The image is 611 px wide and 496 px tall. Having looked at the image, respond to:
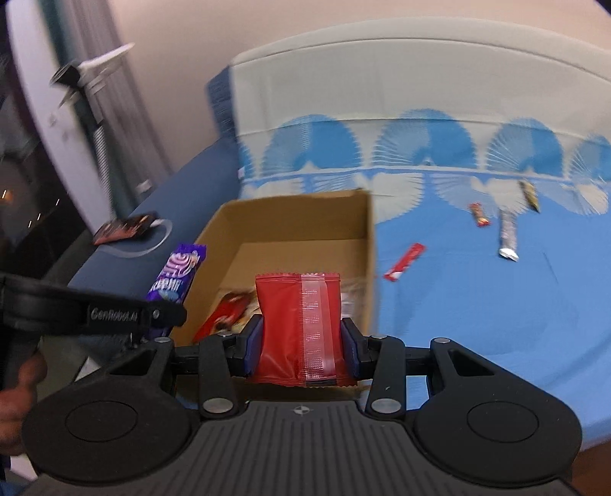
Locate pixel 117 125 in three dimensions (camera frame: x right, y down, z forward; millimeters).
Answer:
(-600, -421, 705)

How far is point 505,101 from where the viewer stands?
19.43 inches

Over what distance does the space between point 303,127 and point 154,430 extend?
0.717 m

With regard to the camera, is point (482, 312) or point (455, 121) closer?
point (482, 312)

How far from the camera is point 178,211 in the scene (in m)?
0.544

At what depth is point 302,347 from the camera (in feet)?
0.410

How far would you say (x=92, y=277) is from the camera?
389 millimetres

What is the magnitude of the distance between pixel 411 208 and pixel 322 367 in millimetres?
543

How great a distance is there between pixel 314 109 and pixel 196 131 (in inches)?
22.31

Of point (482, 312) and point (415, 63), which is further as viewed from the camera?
point (415, 63)

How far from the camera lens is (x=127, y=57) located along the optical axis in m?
0.754

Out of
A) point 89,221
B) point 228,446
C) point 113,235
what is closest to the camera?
point 228,446

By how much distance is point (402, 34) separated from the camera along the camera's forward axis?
500mm

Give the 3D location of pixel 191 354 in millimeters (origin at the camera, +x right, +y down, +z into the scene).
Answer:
(-38, 33, 87)

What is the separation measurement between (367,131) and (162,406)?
696mm

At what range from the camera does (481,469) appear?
0.033 meters

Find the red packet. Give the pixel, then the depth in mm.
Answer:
[300, 324], 133 mm

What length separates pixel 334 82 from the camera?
603mm
